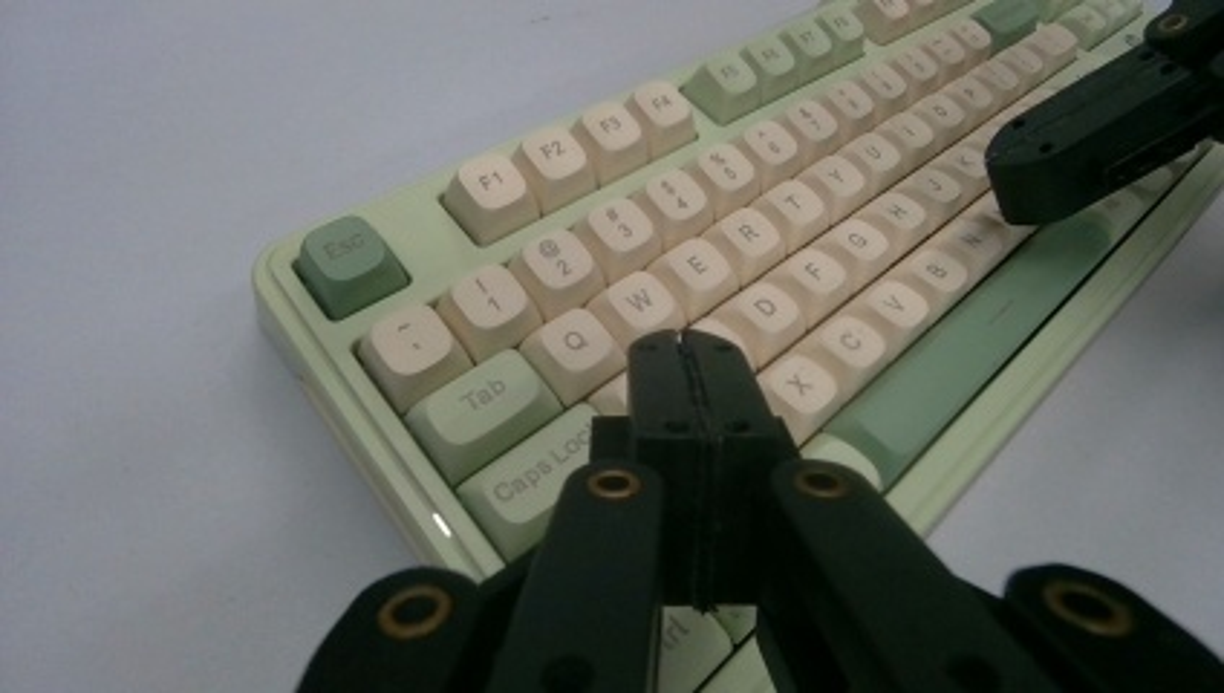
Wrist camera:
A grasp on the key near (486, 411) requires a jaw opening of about 0.018m.
